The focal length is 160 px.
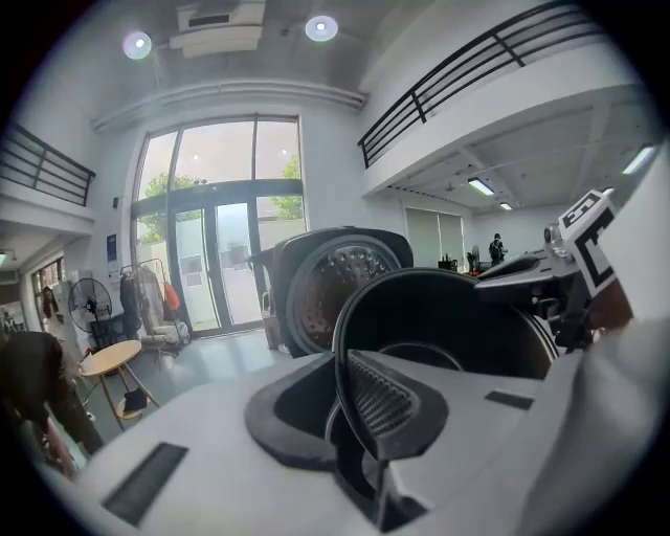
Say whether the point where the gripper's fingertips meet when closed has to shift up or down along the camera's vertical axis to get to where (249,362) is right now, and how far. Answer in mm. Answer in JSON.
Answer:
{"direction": "down", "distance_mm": 1117}

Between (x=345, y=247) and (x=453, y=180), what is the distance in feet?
12.745

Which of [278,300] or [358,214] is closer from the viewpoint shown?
[278,300]

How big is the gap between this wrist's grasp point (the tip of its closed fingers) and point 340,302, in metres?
0.150

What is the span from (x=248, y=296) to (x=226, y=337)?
32.81 inches

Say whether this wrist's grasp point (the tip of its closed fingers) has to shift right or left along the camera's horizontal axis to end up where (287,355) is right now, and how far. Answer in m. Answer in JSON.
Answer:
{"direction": "left", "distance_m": 0.652}

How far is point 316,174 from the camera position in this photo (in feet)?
8.754

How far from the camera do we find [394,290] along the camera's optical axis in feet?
0.521

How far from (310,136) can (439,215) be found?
4.009m

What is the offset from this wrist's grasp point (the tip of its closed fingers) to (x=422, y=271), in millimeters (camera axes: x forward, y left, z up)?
(49, -84, 53)

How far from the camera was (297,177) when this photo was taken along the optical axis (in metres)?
2.785

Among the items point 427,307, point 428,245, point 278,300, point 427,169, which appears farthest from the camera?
point 428,245

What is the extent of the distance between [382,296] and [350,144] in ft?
12.580

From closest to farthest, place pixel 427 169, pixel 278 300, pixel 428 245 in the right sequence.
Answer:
pixel 278 300 → pixel 427 169 → pixel 428 245

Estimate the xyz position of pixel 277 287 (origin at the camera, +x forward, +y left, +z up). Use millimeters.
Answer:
(206, 81, -22)

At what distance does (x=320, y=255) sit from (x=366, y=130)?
403.7 cm

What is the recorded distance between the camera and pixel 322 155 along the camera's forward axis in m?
2.671

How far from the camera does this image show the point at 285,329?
0.219 metres

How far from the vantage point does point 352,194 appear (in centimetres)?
293.4

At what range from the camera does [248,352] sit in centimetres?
192.3

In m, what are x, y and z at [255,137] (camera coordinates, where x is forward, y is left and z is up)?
(2.376, 1.625, 2.672)

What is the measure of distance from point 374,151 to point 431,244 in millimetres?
2814

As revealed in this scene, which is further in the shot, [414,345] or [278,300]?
[278,300]

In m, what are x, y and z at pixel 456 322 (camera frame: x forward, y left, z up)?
(0.151, -0.137, -0.059)

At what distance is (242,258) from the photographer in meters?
2.534

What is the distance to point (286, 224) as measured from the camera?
2.794 m

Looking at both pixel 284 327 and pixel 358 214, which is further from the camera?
pixel 358 214
